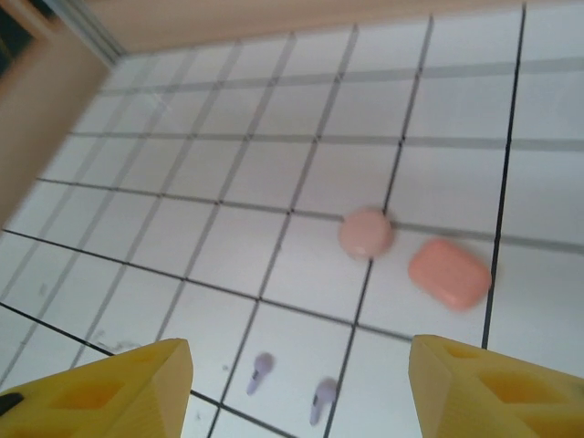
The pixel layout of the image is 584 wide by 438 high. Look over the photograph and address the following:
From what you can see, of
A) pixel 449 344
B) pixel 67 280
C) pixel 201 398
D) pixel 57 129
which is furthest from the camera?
pixel 57 129

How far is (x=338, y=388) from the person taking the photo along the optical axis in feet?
0.96

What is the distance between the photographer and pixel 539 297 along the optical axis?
0.27 m

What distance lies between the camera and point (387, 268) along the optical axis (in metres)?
0.33

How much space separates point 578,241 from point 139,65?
736mm

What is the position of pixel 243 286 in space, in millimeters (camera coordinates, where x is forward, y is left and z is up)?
(372, 50, -66)

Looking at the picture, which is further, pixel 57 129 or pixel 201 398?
pixel 57 129

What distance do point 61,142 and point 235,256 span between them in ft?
1.60

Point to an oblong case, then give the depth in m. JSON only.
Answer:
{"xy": [448, 271], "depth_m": 0.284}

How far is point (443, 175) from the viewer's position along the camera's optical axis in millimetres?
348

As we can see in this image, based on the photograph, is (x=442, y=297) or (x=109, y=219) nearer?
(x=442, y=297)

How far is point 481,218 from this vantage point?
315 millimetres

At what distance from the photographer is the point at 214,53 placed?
0.61 meters

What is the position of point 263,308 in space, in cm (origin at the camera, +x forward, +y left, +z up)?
(35.2, 2.8, -8.4)

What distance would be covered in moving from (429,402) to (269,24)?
2.048 feet

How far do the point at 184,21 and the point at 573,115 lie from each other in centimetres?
61.0

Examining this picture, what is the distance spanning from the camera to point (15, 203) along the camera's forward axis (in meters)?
0.62

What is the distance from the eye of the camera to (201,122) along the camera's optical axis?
1.742 ft
